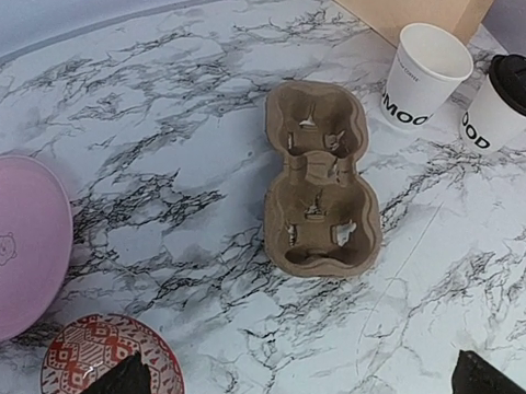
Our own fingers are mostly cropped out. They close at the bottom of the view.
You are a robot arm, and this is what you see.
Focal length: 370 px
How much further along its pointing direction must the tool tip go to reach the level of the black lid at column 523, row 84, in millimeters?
295

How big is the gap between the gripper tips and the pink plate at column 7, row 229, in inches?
14.6

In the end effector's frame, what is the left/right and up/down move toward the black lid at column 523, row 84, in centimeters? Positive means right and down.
[+24.3, -4.7]

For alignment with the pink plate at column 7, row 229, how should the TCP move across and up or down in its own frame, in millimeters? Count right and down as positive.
[-306, +79]

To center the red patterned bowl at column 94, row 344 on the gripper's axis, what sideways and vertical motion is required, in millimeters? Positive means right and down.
[-172, +141]

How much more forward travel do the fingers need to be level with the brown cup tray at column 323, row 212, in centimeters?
26.4

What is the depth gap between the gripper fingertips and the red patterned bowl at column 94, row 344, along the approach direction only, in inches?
4.7

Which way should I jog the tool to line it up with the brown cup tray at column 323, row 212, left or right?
right

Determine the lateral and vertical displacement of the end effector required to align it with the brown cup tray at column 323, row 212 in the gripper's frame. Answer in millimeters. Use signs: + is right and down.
[+25, +90]

